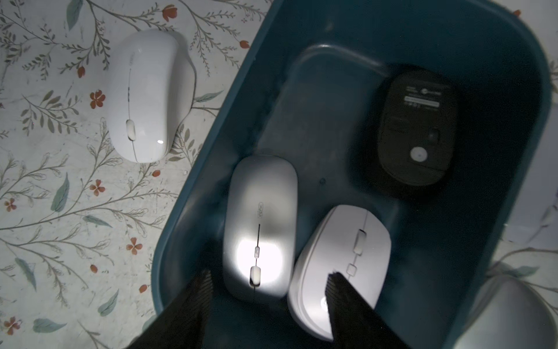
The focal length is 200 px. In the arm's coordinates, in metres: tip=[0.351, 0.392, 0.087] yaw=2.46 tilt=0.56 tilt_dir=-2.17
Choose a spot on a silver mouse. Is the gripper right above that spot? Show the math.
Silver mouse: pixel (260, 223)
Where the gripper would land: (276, 252)
Error right in the picture: about -0.013 m
Error up in the picture: about 0.019 m
Picture right, in the arm's axes = (cos(yaw), sin(yaw)) = (cos(2.46), sin(2.46)) = (-0.777, 0.630)
Picture up, in the arm's axes = (-sin(yaw), cos(yaw)) = (-0.630, -0.777)
Move = error right * picture right + error up * picture up = -0.013 * (-0.777, 0.630) + 0.019 * (-0.630, -0.777) = (-0.002, -0.023) m
New position = tip + move = (0.351, 0.392) + (-0.002, -0.023) = (0.349, 0.369) m
Length of the move = sqrt((-0.002)^2 + (-0.023)^2) = 0.023 m
Lined up (within 0.02 m)? 0.023 >= 0.02, so no
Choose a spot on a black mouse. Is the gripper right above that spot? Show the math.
Black mouse: pixel (418, 127)
Where the gripper would land: (276, 252)
Error right in the picture: about 0.101 m
Error up in the picture: about 0.085 m
Picture right, in the arm's axes = (cos(yaw), sin(yaw)) = (cos(2.46), sin(2.46)) = (-0.777, 0.630)
Picture up, in the arm's axes = (-sin(yaw), cos(yaw)) = (-0.630, -0.777)
Move = error right * picture right + error up * picture up = 0.101 * (-0.777, 0.630) + 0.085 * (-0.630, -0.777) = (-0.132, -0.002) m
New position = tip + move = (0.351, 0.392) + (-0.132, -0.002) = (0.219, 0.390) m
Length of the move = sqrt((-0.132)^2 + (-0.002)^2) = 0.132 m
Lined up (within 0.02 m)? 0.132 >= 0.02, so no
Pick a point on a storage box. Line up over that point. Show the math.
Storage box: pixel (497, 45)
Where the gripper would land: (276, 252)
Error right in the picture: about 0.132 m
Error up in the picture: about 0.124 m
Picture right, in the arm's axes = (cos(yaw), sin(yaw)) = (cos(2.46), sin(2.46)) = (-0.777, 0.630)
Picture up, in the arm's axes = (-sin(yaw), cos(yaw)) = (-0.630, -0.777)
Move = error right * picture right + error up * picture up = 0.132 * (-0.777, 0.630) + 0.124 * (-0.630, -0.777) = (-0.181, -0.013) m
New position = tip + move = (0.351, 0.392) + (-0.181, -0.013) = (0.170, 0.379) m
Length of the move = sqrt((-0.181)^2 + (-0.013)^2) = 0.181 m
Lined up already (within 0.02 m)? 0.181 >= 0.02, so no
